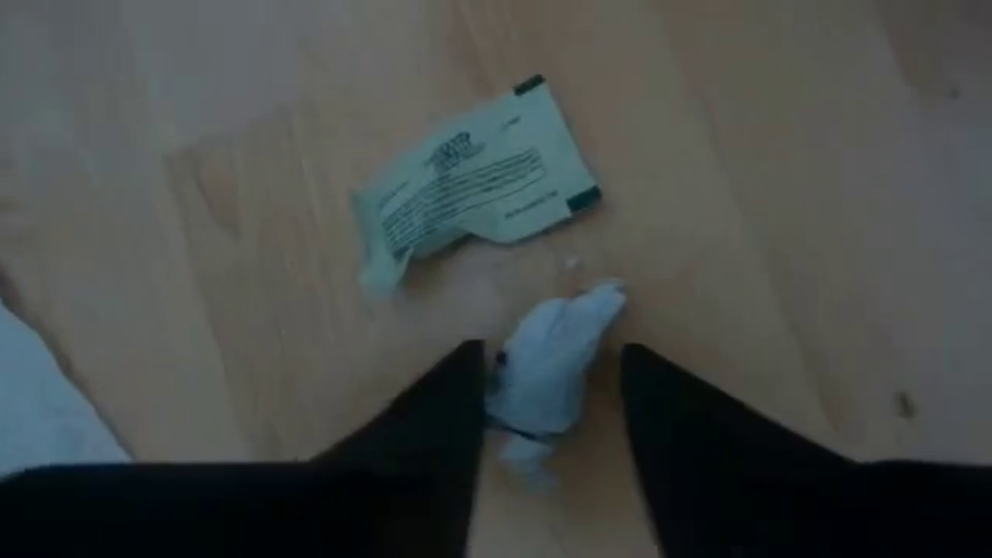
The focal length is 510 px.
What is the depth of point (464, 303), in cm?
11.9
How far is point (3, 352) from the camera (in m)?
0.134
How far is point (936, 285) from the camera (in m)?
0.106
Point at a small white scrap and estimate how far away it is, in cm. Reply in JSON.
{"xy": [552, 343], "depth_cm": 10.5}
